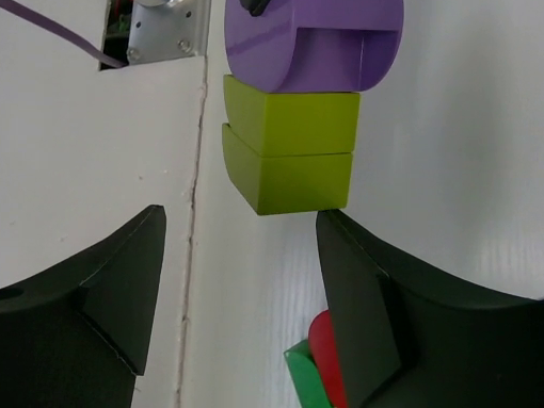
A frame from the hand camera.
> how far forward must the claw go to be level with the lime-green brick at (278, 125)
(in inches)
approximately 0.3 inches
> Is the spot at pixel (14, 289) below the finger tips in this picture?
yes
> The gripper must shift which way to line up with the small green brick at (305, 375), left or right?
right
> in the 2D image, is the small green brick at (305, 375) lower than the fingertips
yes
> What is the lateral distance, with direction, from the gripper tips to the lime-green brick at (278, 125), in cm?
right 1.2 centimetres
